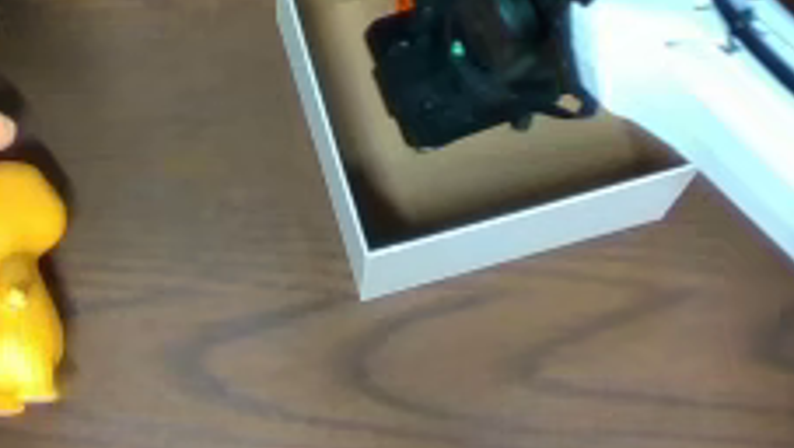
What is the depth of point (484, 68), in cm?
72.8
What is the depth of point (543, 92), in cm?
78.1
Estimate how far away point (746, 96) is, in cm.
52.8
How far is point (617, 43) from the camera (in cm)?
56.9
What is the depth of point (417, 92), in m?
0.767
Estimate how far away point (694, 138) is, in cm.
55.9
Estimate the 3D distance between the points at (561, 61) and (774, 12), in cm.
8.8
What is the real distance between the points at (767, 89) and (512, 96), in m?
0.223
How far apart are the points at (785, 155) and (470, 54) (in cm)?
22.9
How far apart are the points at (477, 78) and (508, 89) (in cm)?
1.5
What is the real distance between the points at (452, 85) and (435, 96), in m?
0.014
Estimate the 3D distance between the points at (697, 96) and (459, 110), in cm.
23.4
